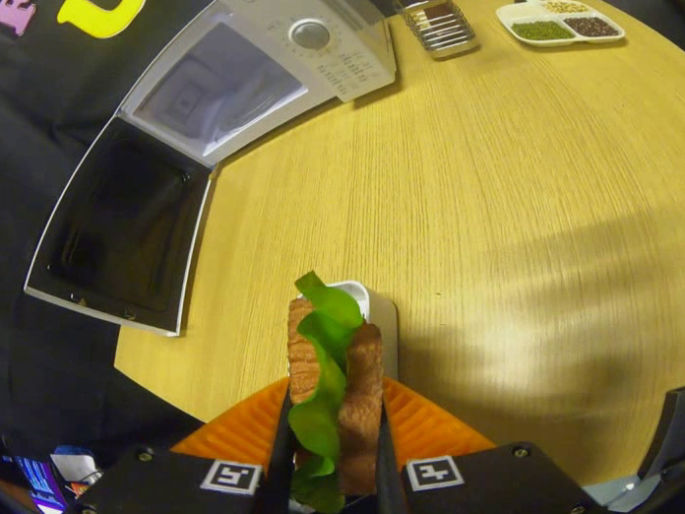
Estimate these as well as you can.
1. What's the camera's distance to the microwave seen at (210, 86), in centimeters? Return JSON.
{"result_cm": 39.0}
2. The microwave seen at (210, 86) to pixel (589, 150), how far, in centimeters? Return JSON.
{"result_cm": 49.4}
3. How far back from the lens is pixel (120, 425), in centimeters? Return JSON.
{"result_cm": 84.7}
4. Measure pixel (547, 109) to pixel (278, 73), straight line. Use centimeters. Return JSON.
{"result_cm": 36.2}
